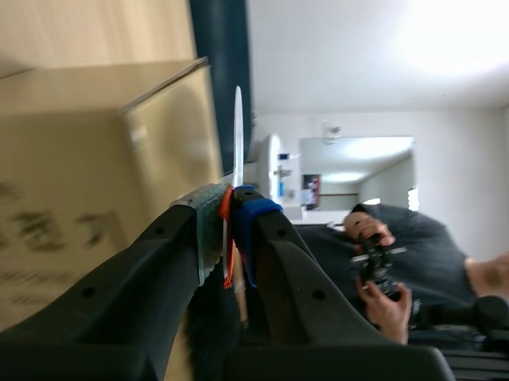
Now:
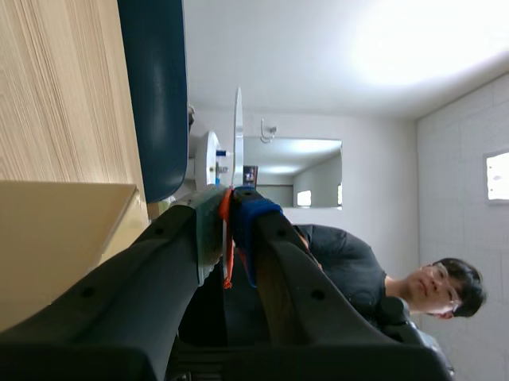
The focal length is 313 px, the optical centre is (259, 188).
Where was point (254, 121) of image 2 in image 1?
[317, 122]
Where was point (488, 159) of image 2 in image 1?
out of view
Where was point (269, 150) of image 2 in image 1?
[332, 154]
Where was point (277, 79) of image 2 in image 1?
[340, 75]
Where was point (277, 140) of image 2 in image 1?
[341, 141]
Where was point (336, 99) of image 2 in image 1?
[405, 92]
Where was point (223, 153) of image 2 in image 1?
[286, 156]
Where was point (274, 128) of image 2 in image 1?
[338, 129]
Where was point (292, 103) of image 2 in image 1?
[356, 100]
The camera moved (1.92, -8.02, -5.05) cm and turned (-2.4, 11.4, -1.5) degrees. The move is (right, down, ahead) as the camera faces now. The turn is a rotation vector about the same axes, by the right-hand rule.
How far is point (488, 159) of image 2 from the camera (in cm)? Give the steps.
In image 1: out of view, so can't triangulate
Estimated depth ~ 203.8 cm
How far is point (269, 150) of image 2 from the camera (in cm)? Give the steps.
In image 1: (332, 154)
Lens distortion: small
With the camera's turn undone = (332, 154) rotated by (2.4, -11.4, 1.5) degrees = (270, 143)
Parallax in y = 143 - 150 = -7 px, too small to triangulate
Estimated depth ~ 289.3 cm
